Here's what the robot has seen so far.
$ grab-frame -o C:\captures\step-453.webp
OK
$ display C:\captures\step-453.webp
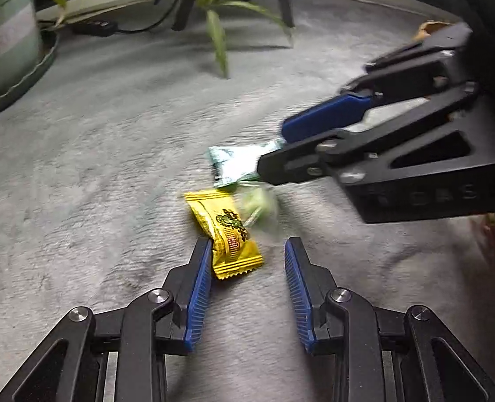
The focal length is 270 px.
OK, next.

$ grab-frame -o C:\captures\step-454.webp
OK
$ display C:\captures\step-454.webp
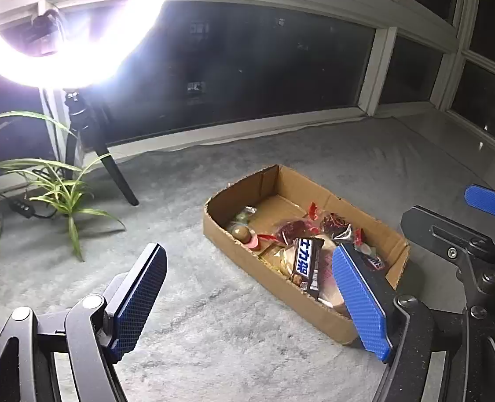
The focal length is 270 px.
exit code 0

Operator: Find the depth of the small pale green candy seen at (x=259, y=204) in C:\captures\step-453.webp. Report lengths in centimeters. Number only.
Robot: 13.8
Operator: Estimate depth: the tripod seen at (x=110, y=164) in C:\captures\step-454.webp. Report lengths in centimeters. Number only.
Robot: 35.4
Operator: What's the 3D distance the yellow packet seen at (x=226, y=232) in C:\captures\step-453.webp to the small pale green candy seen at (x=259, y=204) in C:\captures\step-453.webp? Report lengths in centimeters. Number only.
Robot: 2.7
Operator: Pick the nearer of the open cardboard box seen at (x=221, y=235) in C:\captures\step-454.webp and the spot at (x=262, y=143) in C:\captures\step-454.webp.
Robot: open cardboard box seen at (x=221, y=235) in C:\captures\step-454.webp
